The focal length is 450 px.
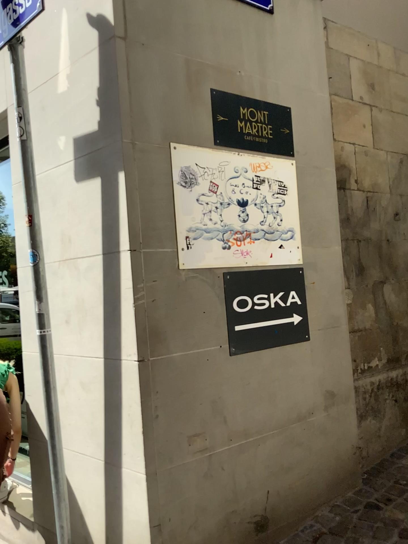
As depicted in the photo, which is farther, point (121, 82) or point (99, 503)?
point (99, 503)

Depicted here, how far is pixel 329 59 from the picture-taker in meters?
2.92

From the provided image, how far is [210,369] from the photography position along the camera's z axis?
207 centimetres

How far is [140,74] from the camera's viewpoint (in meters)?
1.96

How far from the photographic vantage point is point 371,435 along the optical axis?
2.85 meters

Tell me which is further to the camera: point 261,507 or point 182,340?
point 261,507

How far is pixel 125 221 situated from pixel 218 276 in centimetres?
52

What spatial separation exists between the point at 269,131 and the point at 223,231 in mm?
649

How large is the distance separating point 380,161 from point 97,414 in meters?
2.48

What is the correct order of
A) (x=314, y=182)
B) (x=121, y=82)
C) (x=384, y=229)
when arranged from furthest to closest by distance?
(x=384, y=229)
(x=314, y=182)
(x=121, y=82)

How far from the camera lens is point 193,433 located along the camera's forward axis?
199 cm

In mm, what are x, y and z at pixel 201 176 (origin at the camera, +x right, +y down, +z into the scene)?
(-14, -440, 2111)

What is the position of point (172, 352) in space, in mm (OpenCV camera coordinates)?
(-142, 357, 1959)

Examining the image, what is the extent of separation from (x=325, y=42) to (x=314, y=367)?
204cm

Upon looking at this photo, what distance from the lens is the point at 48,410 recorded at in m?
2.24

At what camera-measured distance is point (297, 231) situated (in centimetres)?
247

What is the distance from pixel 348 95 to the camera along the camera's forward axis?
299cm

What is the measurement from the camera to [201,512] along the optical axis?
6.52 ft

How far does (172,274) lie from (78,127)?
821 mm

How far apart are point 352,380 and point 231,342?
1045 millimetres

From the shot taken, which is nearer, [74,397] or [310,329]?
[74,397]

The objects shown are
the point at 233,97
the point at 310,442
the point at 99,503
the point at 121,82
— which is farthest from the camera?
the point at 310,442

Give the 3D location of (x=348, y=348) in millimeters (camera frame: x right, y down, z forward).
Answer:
(852, 463, 2678)
